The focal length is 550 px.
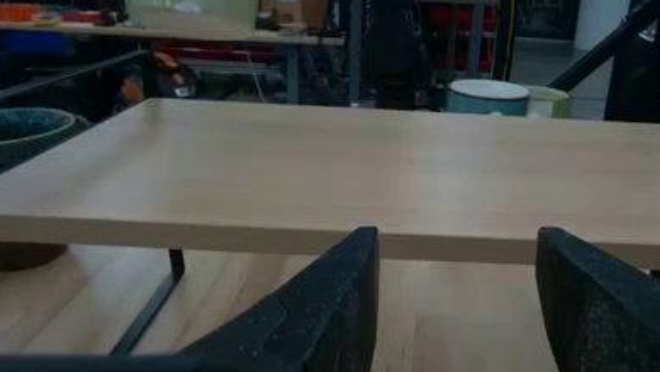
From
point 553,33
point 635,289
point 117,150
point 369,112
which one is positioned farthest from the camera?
point 553,33

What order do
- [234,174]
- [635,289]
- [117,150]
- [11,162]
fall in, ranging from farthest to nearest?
[11,162], [117,150], [234,174], [635,289]

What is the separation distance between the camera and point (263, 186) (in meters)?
0.265

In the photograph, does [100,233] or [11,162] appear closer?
[100,233]

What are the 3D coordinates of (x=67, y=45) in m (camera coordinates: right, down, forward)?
(-1.621, -0.887, 3.680)

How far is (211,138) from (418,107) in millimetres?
478

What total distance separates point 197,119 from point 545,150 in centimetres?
21.7

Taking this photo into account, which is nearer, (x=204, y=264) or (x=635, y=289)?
(x=635, y=289)

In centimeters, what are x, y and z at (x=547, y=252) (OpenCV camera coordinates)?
(3.9, 1.2, 9.5)

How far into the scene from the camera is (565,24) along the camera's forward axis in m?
3.533

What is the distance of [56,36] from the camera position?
3.666m

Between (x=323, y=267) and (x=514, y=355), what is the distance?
319 millimetres

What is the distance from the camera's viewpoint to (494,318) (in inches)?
15.80

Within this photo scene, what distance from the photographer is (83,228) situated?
0.787 feet

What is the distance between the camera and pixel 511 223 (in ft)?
0.747

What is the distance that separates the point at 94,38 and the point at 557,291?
3992 mm

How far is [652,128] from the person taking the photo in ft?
1.182

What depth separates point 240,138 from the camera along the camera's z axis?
1.070 feet

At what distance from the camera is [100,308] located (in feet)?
1.389

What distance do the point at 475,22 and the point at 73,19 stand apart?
8.353ft

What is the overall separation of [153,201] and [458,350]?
22.6cm

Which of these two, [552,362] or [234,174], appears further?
[552,362]

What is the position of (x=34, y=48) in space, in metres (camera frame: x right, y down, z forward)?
(-1.816, -0.864, 3.701)
